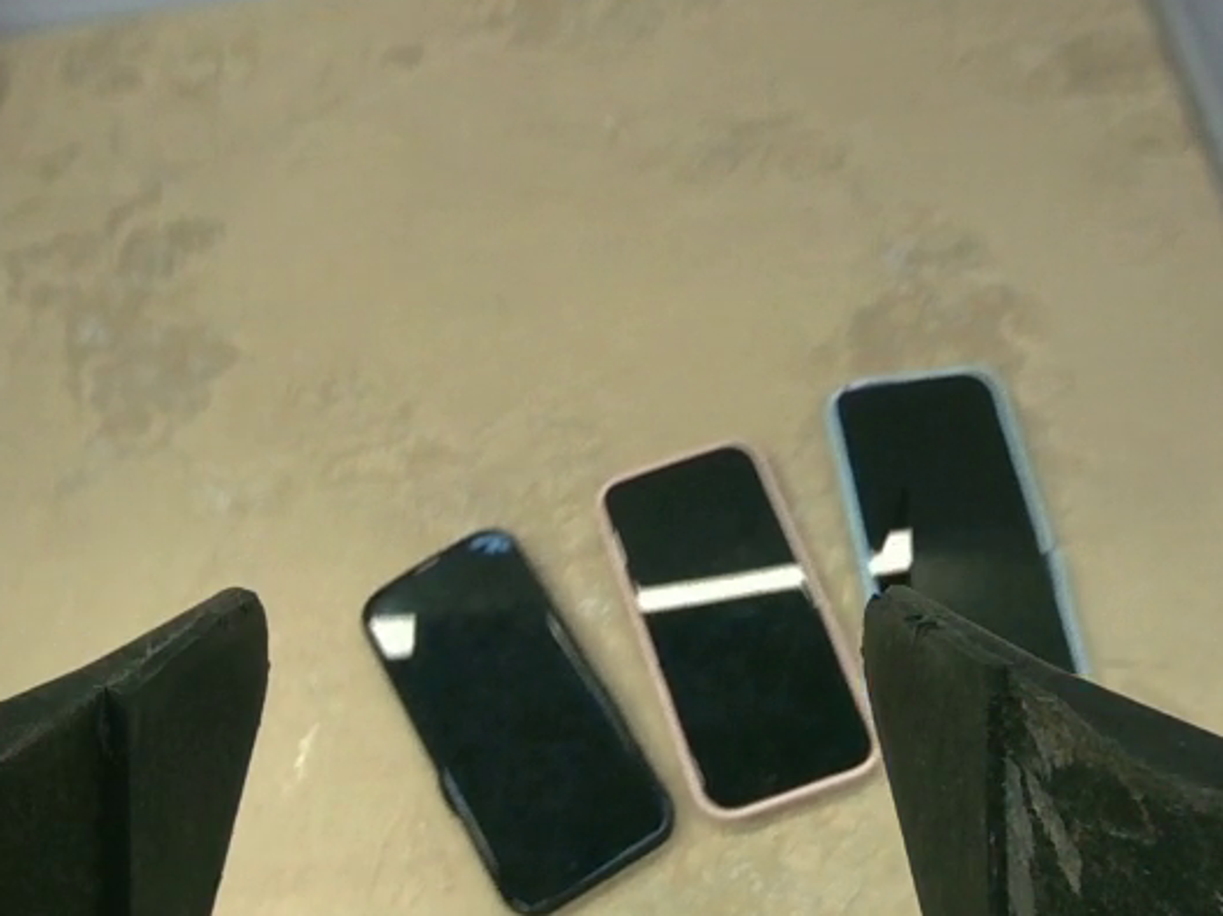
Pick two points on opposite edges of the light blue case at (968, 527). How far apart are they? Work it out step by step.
Real size ~ 7.8 cm
Edges: (856, 556), (1043, 508)
Size in pixels = sqrt((1043 - 856)**2 + (556 - 508)**2) = 193 px
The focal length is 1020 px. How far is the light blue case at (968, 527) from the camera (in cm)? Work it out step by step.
Depth = focal length * real size / size in pixels = 1020 * 7.8 / 193 = 41.2 cm
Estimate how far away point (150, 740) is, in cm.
10.8
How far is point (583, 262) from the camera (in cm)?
50.5
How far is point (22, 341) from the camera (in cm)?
53.6
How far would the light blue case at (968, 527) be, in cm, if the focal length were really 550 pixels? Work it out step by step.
Depth = focal length * real size / size in pixels = 550 * 7.8 / 193 = 22.2 cm
